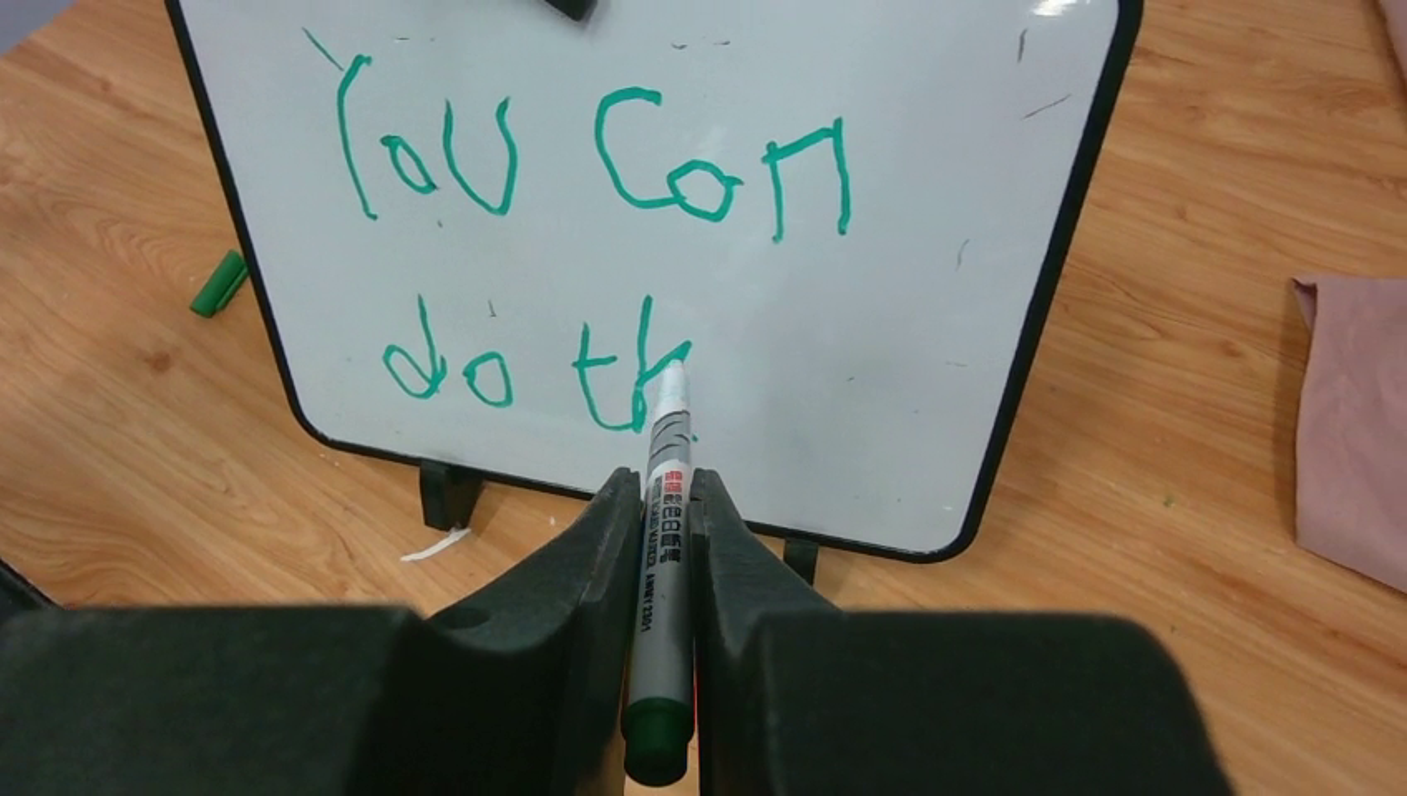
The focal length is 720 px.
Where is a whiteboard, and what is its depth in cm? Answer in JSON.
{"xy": [749, 186], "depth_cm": 22.1}
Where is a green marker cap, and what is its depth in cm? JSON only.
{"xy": [657, 728], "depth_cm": 9.4}
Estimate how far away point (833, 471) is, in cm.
26.9
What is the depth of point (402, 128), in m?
0.238
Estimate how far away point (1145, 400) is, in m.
0.326
